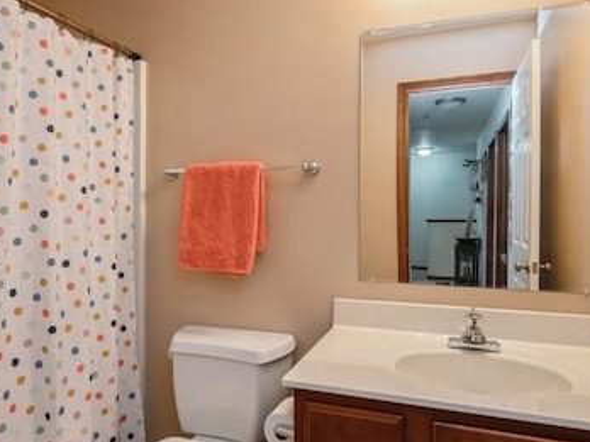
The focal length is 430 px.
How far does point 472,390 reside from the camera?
4.29 ft

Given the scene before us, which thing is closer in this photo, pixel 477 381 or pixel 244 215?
pixel 477 381

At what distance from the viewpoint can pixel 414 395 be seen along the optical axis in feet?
3.28

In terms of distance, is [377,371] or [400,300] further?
[400,300]

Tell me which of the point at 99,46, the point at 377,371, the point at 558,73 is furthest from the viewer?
the point at 99,46

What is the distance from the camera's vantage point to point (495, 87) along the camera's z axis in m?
1.42

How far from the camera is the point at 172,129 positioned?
1837 mm

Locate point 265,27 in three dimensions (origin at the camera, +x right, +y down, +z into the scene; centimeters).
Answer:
(-12, -77, 168)

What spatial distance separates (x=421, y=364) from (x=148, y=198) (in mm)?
1296

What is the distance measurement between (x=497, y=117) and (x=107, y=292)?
5.11ft

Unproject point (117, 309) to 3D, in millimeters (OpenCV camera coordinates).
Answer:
(-737, 362, 1772)

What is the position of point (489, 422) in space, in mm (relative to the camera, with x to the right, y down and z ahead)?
(420, 436, 952)

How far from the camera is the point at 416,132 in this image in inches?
59.2

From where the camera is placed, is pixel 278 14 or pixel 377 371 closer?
pixel 377 371

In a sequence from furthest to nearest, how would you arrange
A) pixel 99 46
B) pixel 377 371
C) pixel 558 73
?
pixel 99 46, pixel 558 73, pixel 377 371

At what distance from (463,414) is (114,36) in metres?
2.01

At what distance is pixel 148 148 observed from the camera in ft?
6.15

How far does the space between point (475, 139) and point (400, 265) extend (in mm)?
498

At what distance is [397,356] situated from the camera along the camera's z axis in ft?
4.18

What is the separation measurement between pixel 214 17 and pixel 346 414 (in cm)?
156

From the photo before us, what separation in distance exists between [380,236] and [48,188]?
1.15m

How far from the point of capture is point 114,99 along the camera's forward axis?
174 cm

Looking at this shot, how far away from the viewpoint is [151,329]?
74.1 inches
